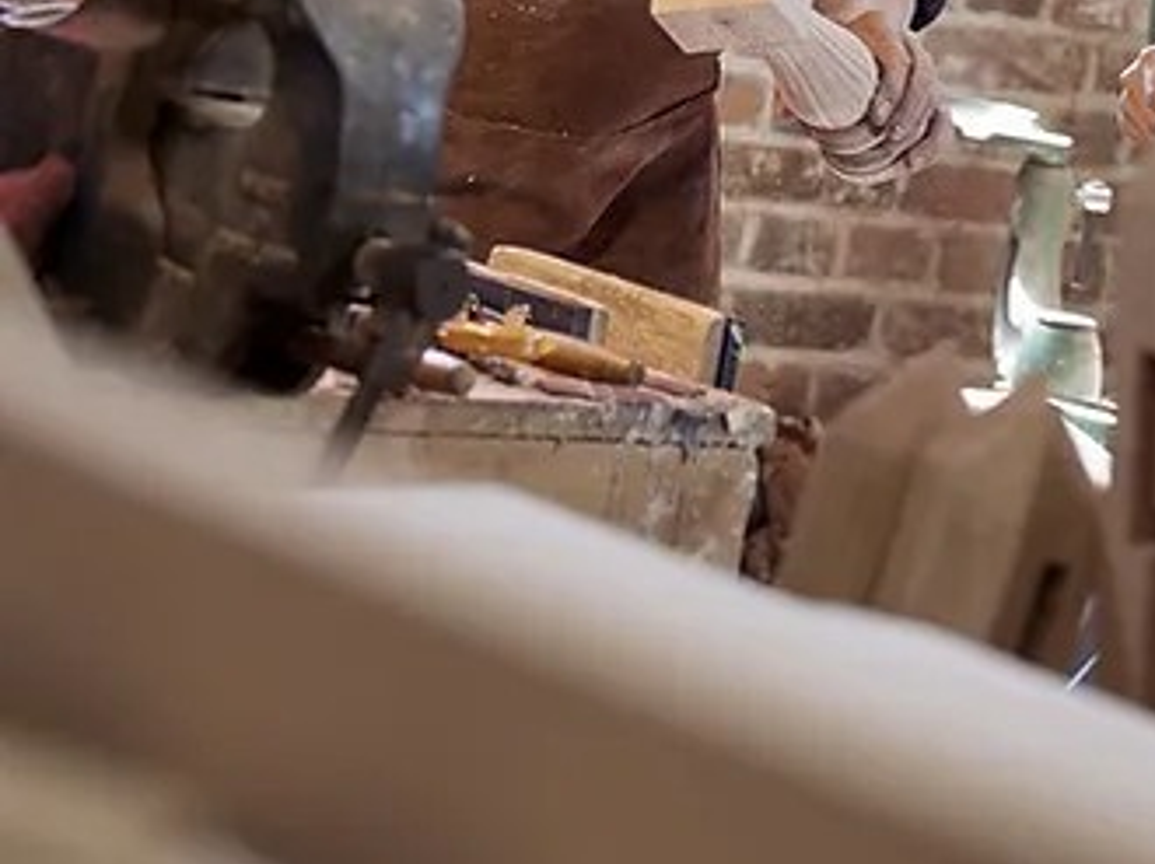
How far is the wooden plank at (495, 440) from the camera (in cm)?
293.3
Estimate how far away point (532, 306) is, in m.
3.149
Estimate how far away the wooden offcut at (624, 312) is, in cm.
318.7
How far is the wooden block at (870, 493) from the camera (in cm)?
201.7
